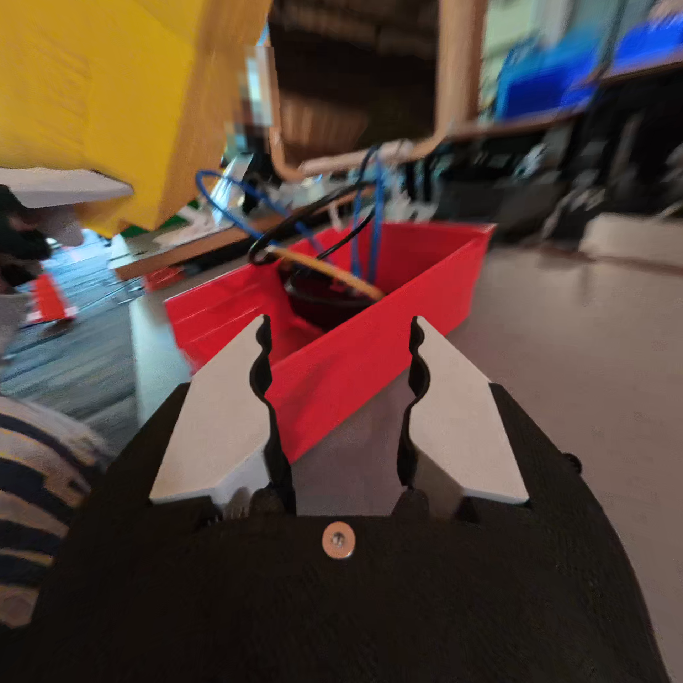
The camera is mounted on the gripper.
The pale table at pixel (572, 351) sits 274 millimeters from the camera.
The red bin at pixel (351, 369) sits 227 millimeters from the camera.
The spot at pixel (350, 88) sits 493 millimeters from the camera.
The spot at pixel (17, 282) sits 242 millimeters from the camera.
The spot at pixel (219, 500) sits 62 millimeters from the camera.
